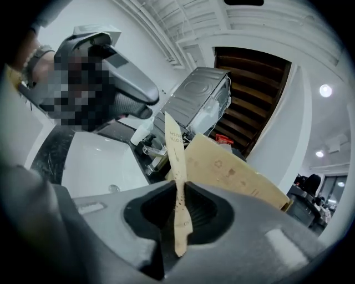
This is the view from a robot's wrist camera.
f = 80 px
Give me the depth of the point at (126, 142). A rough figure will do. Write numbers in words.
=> Forty-nine centimetres.
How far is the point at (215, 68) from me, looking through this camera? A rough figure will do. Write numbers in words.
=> Eighty centimetres.
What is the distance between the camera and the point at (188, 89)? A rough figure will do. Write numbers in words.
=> Ninety centimetres.
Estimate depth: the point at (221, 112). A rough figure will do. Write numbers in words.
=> One hundred one centimetres.
